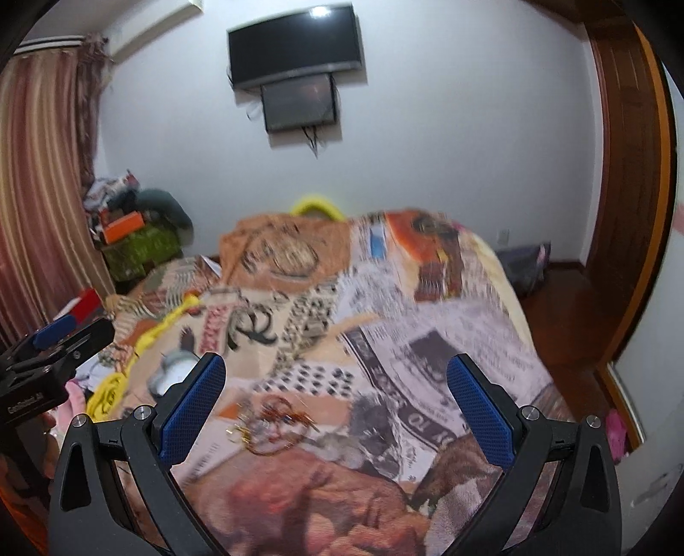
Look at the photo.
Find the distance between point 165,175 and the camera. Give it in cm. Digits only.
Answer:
149
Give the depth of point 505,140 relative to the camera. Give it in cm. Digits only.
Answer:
116
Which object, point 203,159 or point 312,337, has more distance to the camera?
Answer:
point 203,159
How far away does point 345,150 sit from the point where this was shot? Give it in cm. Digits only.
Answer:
135
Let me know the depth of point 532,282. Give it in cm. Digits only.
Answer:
124
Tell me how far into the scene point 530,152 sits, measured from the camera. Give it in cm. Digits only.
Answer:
115
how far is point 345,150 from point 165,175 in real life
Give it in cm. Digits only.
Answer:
127
